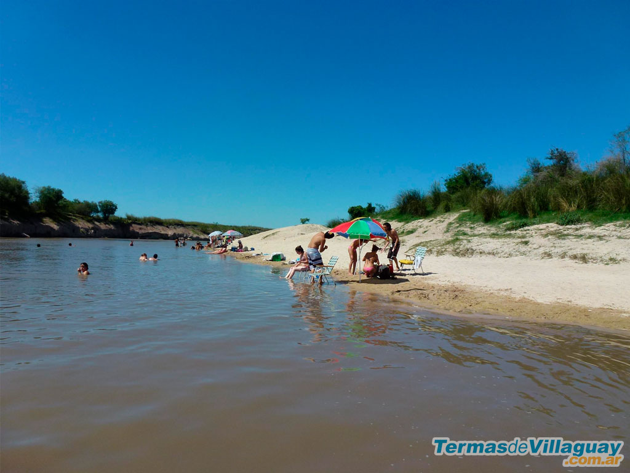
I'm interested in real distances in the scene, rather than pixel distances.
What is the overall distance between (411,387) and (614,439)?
1663mm

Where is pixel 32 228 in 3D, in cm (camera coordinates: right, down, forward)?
(-4373, -119, 5347)

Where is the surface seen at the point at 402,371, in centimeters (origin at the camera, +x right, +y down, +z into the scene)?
(105, 162, 414)

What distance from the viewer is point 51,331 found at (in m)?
5.39

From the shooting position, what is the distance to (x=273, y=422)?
9.55 ft

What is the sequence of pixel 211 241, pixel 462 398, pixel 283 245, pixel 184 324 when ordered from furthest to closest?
pixel 211 241
pixel 283 245
pixel 184 324
pixel 462 398

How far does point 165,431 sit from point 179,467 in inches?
19.8

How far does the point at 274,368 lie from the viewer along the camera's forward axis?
4098mm

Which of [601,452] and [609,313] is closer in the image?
[601,452]

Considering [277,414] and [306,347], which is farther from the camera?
[306,347]

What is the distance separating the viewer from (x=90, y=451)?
2.48 m

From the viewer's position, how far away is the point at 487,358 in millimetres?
4688

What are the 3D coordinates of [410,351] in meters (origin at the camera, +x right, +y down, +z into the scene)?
(1.35, 1.63, 4.88)

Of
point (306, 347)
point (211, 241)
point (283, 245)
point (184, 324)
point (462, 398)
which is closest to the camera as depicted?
point (462, 398)

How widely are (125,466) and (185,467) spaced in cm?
41

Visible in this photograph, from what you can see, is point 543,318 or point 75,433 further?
point 543,318

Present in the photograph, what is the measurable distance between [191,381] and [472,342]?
4.18 metres

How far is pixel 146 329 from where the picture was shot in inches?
224

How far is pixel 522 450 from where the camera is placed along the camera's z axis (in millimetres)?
2701

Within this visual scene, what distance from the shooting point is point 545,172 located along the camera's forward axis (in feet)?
84.1

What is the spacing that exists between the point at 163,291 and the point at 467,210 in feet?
62.4

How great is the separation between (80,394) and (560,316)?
8290mm

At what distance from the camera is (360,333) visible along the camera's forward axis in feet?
19.2
